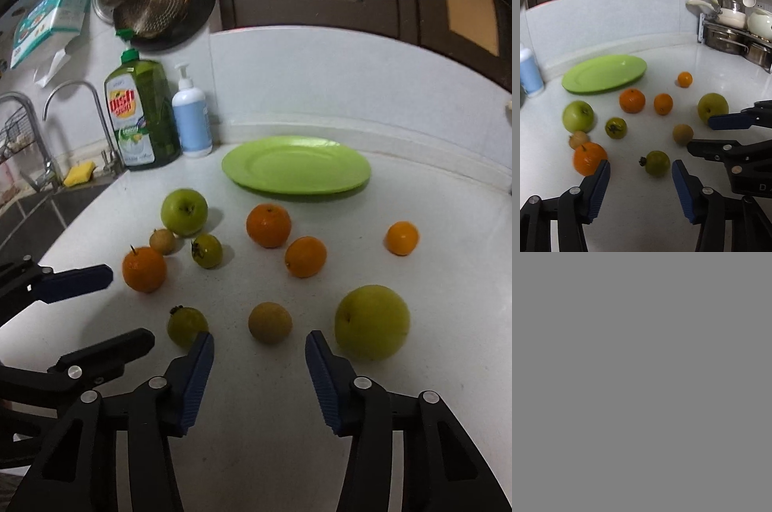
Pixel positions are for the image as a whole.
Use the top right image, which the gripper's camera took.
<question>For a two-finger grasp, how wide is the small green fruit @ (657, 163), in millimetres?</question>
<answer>Maybe 28 millimetres.</answer>
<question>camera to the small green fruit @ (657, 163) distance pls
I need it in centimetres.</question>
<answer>14.7 centimetres or so.</answer>
